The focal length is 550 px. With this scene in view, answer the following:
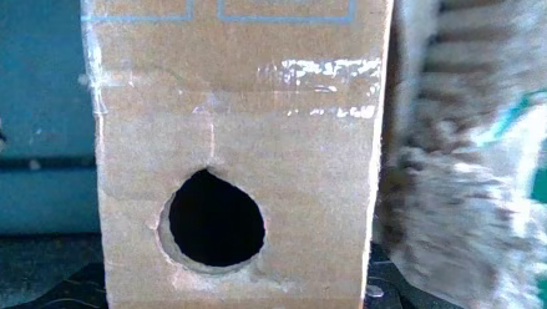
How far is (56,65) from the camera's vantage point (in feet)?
1.018

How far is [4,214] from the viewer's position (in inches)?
12.01

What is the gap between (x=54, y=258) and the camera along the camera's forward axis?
0.293 m

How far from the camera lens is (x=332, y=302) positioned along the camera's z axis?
10.2 cm

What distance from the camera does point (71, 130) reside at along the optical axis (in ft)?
1.042
